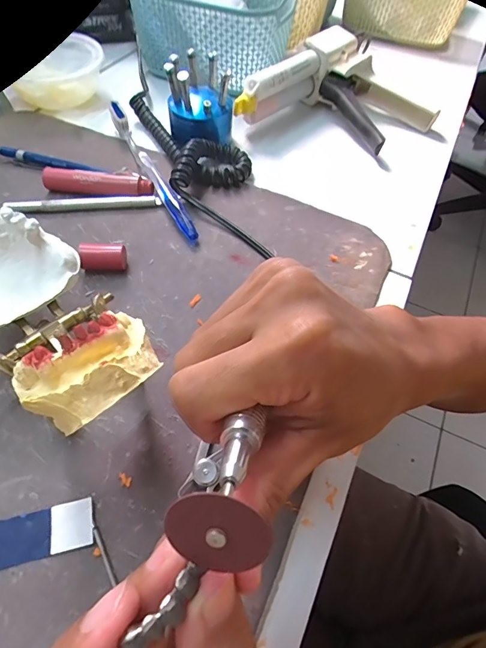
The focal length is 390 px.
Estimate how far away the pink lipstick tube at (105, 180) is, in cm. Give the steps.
Edge pixels: (42, 179), (154, 188)
Actual span across the view ≈ 9.1 cm
Span in the image = √((154 − 42)² + (188 − 179)²) = 112 px
Distance from the camera = focal length × actual span ÷ span in the image = 390 × 9.1 ÷ 112 = 31.7 cm
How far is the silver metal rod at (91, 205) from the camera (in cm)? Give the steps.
Edge pixels: (5, 207), (160, 200)
Actual span across the view ≈ 12.3 cm
Span in the image = √((160 − 5)² + (207 − 200)²) = 155 px
Distance from the camera = focal length × actual span ÷ span in the image = 390 × 12.3 ÷ 155 = 30.9 cm
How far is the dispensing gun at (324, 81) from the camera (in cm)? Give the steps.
Edge pixels: (249, 75), (435, 120)
Actual span across the view ≈ 19.0 cm
Span in the image = √((435 − 249)² + (120 − 75)²) = 191 px
Distance from the camera = focal length × actual span ÷ span in the image = 390 × 19.0 ÷ 191 = 38.8 cm
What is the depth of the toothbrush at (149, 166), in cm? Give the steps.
Edge pixels: (109, 105), (198, 244)
Actual span across the view ≈ 14.0 cm
Span in the image = √((198 − 109)² + (244 − 105)²) = 165 px
Distance from the camera = focal length × actual span ÷ span in the image = 390 × 14.0 ÷ 165 = 33.1 cm
